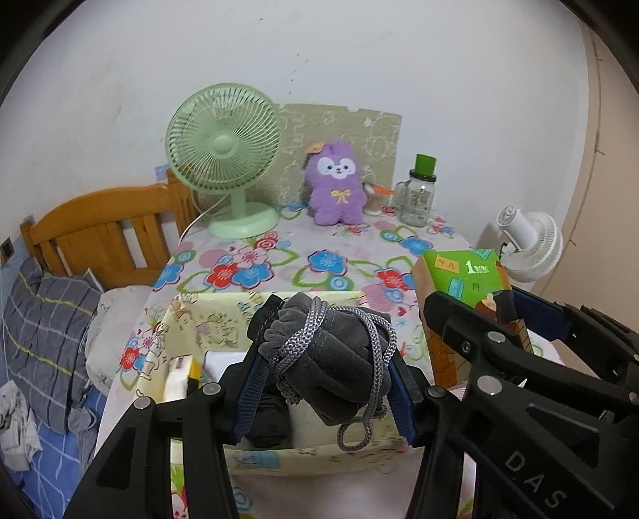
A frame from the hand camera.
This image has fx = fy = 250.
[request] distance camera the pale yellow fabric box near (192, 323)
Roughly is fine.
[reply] Roughly 24 centimetres
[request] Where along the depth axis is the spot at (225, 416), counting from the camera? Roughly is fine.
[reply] Roughly 7 centimetres
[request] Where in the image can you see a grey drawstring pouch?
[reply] (332, 355)
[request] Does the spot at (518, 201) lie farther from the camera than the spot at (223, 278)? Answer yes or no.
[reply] Yes
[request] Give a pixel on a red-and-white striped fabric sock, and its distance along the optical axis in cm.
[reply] Not in frame
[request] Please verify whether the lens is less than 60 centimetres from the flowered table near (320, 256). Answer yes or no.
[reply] Yes
